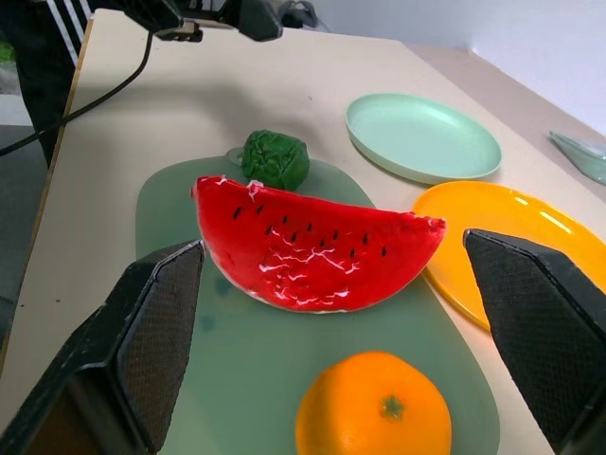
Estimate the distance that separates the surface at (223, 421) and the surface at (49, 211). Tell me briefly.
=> approx 21.6cm
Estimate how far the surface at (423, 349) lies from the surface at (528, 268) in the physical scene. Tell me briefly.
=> roughly 19.9cm
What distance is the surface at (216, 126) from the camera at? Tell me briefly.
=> It's 41.5cm away.
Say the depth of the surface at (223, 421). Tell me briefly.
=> Roughly 20.0cm.
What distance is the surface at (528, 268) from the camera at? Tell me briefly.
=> Estimated at 7.4cm.
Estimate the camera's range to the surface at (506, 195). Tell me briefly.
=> 39.1cm or so.
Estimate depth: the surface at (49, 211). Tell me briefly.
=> I'd say 29.3cm.
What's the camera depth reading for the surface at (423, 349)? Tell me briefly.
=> 25.4cm.
